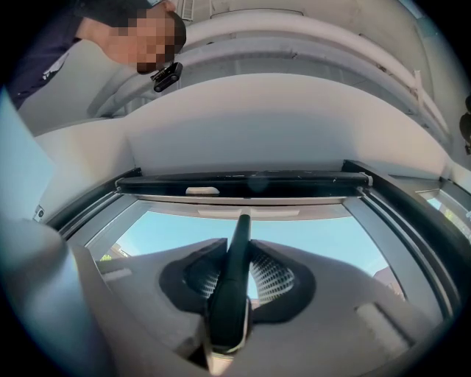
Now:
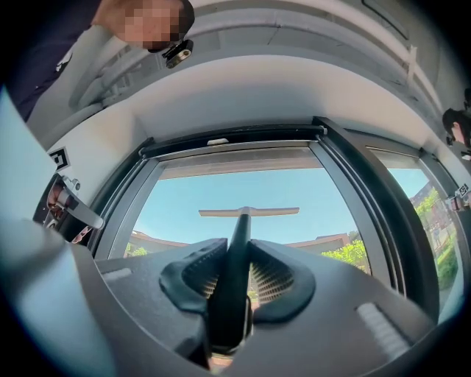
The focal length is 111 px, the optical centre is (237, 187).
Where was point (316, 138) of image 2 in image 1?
[359, 192]
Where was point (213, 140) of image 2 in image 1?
[195, 187]
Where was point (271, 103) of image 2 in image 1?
[290, 139]
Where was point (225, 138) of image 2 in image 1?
[215, 187]
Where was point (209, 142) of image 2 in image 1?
[189, 190]
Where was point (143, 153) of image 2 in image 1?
[118, 185]
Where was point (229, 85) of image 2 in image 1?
[234, 112]
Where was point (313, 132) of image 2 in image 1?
[355, 183]
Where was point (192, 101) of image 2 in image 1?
[185, 130]
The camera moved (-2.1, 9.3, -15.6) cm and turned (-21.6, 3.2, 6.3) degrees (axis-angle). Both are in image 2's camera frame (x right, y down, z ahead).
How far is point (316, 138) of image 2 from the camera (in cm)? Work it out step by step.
Same point in image 1: (359, 192)
Lens distortion: too large to triangulate
Depth ~ 33.7 cm
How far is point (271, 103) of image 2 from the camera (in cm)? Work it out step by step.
Same point in image 1: (290, 139)
Lens distortion: too large to triangulate
Depth ~ 37.6 cm
